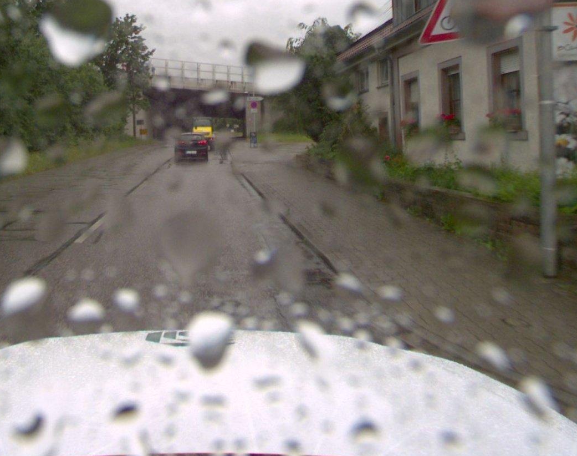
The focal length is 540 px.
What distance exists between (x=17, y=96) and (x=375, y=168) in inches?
768

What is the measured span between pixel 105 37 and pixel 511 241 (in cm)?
5394

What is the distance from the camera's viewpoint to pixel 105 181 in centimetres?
1515

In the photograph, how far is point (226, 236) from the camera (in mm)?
7806

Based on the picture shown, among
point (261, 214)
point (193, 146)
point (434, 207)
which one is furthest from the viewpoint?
point (193, 146)

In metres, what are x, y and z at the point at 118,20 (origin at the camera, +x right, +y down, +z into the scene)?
(-19.45, -23.06, 56.16)

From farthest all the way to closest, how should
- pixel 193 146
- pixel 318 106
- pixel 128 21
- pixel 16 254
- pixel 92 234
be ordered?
1. pixel 128 21
2. pixel 193 146
3. pixel 318 106
4. pixel 92 234
5. pixel 16 254

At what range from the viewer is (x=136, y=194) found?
12.2 m

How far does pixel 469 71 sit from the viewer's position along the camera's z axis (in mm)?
12157

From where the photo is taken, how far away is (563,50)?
739cm

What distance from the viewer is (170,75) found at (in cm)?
6932

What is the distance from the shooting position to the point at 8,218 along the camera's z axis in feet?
28.4

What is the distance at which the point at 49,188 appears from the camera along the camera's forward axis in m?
13.2

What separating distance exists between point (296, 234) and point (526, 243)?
3.01m

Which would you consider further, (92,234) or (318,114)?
(318,114)

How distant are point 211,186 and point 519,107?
7419 millimetres

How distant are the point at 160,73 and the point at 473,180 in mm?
66277

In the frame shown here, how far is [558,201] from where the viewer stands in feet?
22.2

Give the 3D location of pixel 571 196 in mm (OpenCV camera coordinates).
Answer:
(2951, -405, 6589)

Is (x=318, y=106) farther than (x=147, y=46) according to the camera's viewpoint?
No

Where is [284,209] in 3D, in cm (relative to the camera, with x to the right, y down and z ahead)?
(-16, -35, 993)

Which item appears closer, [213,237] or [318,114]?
[213,237]

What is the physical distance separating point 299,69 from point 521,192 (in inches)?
536
